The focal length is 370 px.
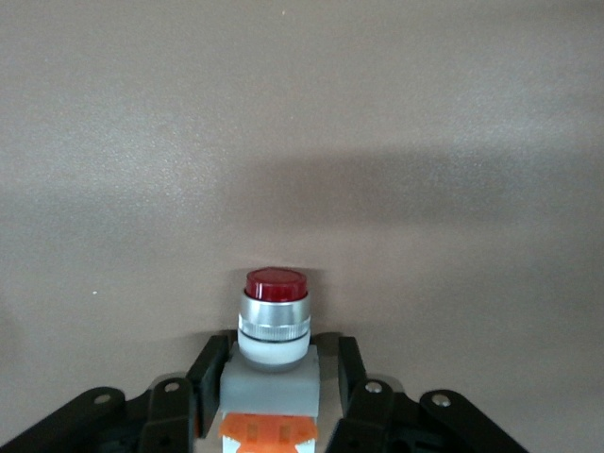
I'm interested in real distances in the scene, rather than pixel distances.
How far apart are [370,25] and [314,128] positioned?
4.4 cm

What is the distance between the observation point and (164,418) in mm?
94

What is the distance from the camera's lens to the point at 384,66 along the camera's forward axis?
0.468 feet

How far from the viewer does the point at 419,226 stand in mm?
153

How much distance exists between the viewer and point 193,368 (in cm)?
13.1

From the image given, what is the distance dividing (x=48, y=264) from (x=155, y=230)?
0.05 m

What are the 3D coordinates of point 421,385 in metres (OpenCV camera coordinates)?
(0.053, 0.070, 0.165)

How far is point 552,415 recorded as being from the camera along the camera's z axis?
0.17 meters

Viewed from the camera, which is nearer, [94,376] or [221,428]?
[221,428]

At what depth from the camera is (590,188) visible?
0.15 metres

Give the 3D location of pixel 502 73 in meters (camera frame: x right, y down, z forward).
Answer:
(0.078, -0.062, 0.144)

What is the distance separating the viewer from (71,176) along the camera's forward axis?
0.488ft

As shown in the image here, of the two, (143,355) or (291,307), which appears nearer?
(291,307)

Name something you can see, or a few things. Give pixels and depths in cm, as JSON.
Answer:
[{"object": "red button", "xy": [274, 326], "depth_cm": 13.2}]

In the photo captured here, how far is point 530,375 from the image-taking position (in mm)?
165

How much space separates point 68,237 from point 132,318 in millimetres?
43

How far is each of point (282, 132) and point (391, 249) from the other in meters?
0.07
